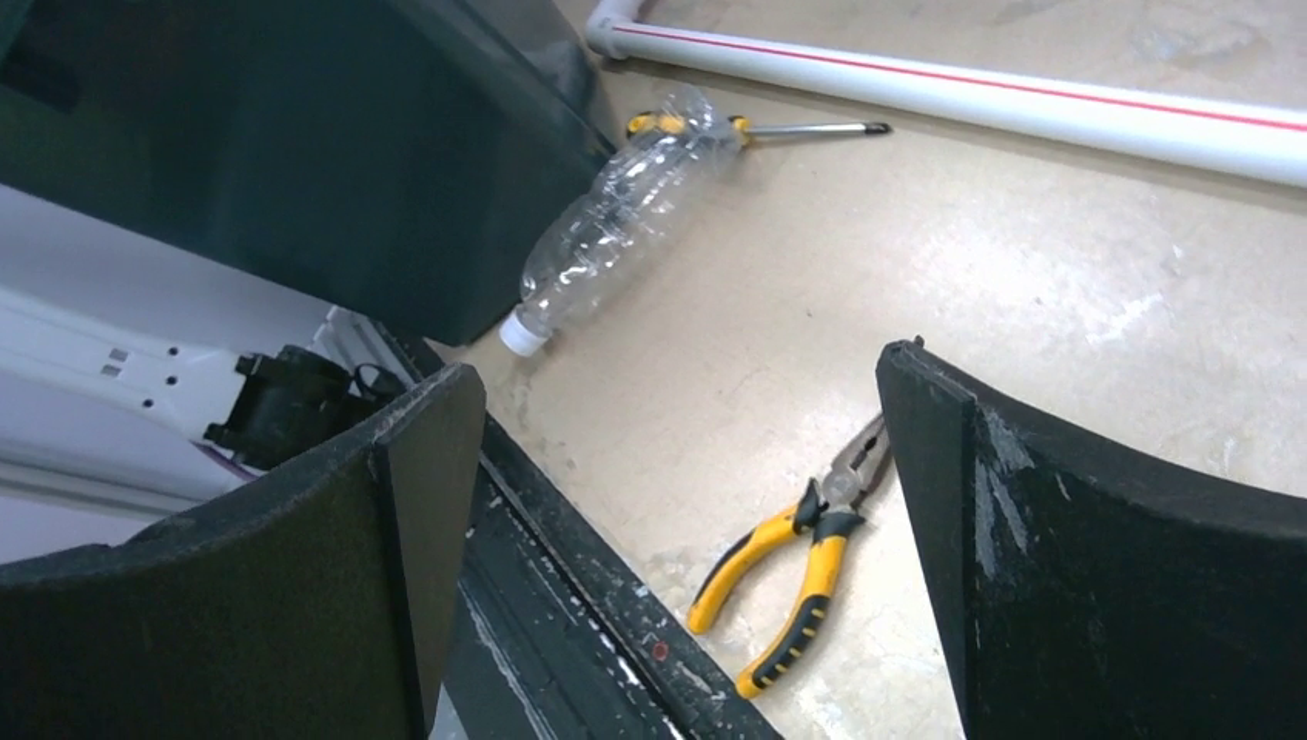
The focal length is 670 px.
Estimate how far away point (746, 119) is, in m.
0.431
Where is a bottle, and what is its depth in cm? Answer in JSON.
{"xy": [614, 227], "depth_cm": 42.2}
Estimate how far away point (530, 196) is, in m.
0.426
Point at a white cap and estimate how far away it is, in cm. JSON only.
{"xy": [520, 338], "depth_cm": 45.1}
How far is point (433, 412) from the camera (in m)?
0.112
